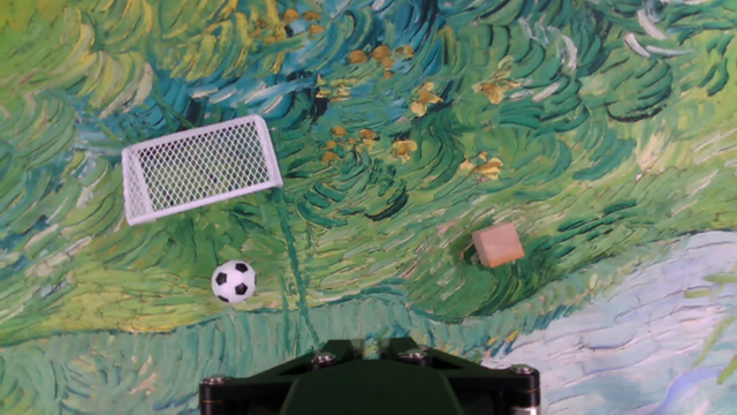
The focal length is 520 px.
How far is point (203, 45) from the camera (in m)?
0.45
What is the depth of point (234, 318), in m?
0.45
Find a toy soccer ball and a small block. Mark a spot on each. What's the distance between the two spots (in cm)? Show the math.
Toy soccer ball: pixel (234, 276), depth ≈ 41.9 cm
Small block: pixel (498, 242), depth ≈ 43.6 cm
Offset across the image ≈ 21.8 cm
Depth offset = 43.6 − 41.9 = 1.7 cm
Total distance = √(offset across the image² + depth offset²) = √(21.8² + 1.7²) = 21.9 cm
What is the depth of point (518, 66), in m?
0.47
